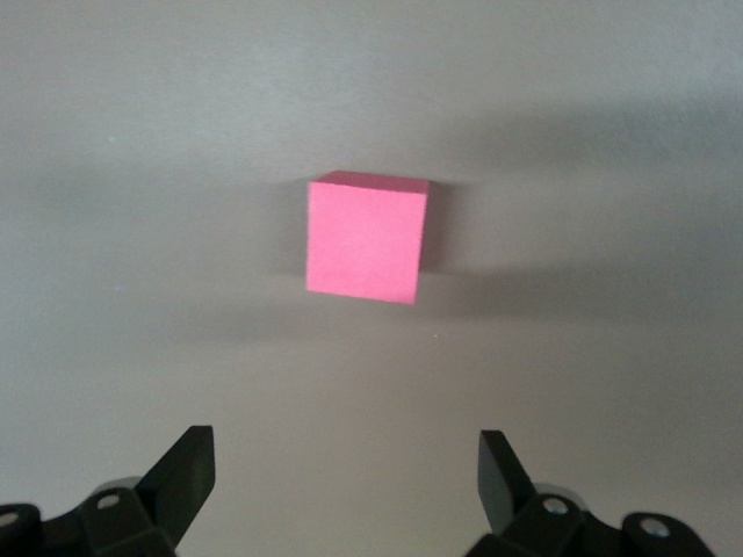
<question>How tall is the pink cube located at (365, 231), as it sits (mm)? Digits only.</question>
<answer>59</answer>
